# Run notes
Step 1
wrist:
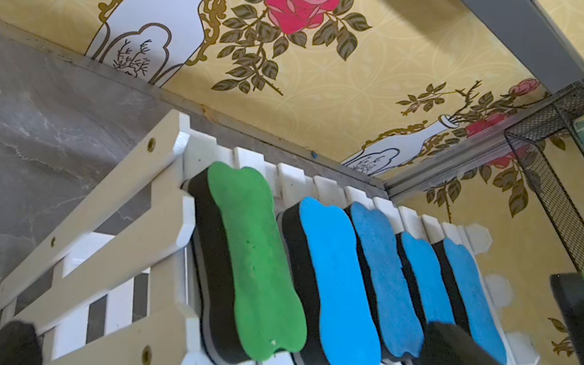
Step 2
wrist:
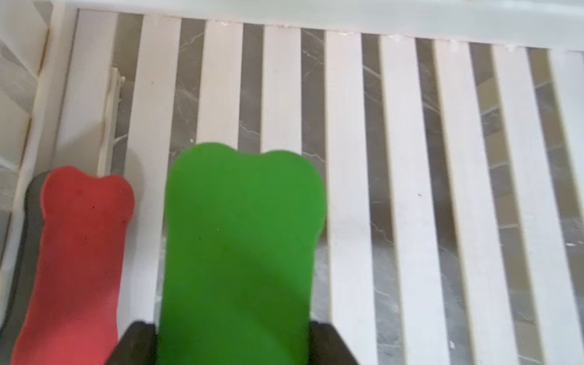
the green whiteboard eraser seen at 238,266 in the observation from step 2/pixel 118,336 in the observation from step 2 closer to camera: green whiteboard eraser seen at 238,266 in the observation from step 2
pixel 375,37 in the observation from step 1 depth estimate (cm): 59.5
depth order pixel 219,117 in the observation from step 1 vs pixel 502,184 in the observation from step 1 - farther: pixel 502,184 in the observation from step 1
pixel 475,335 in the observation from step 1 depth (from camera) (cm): 27.2
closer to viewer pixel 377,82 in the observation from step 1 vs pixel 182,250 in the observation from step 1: pixel 182,250 in the observation from step 1
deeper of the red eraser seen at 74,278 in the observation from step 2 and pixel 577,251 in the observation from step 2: pixel 577,251 in the observation from step 2
